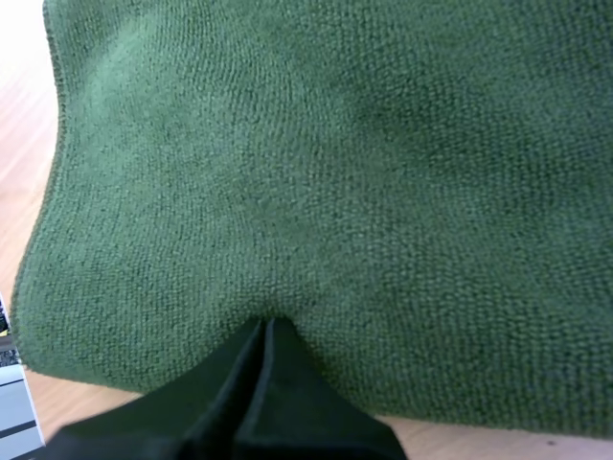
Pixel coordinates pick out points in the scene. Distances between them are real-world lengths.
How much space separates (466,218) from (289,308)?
5.6cm

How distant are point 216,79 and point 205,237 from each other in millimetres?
55

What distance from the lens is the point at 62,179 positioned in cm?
15.1

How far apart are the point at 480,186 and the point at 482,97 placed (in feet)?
0.081

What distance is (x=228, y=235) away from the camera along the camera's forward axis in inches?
4.78

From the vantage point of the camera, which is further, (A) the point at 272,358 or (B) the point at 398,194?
(B) the point at 398,194

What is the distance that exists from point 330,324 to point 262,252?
30mm

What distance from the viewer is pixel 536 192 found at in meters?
0.095

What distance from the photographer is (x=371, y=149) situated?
0.362 feet

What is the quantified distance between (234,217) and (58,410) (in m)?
0.132

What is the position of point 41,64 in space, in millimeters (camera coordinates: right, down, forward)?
(-147, -92, 201)

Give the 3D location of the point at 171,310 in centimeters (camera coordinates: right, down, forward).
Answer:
(-4.6, 2.5, 12.3)

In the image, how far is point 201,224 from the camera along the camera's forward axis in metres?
0.126

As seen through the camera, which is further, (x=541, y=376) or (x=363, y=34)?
(x=363, y=34)

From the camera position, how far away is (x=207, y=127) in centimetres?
12.8

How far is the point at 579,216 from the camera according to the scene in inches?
3.59

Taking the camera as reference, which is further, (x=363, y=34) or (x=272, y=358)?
(x=363, y=34)

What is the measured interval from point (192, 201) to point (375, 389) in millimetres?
84

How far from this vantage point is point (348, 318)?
0.103 metres

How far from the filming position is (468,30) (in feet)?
0.342

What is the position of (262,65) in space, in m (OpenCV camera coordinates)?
(-0.016, -0.056, 0.125)
